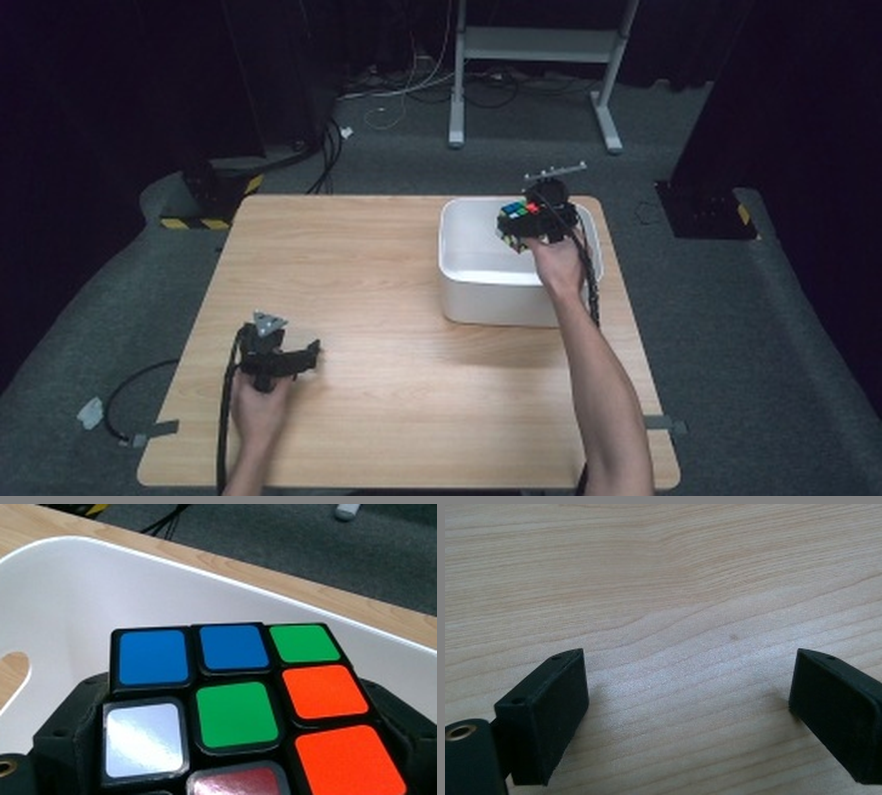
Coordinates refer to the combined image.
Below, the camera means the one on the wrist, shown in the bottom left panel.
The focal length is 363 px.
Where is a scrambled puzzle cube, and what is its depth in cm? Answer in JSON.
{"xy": [236, 729], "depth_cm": 7.8}
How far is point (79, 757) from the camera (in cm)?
7.2
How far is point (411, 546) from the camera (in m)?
1.220
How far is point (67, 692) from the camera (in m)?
0.230
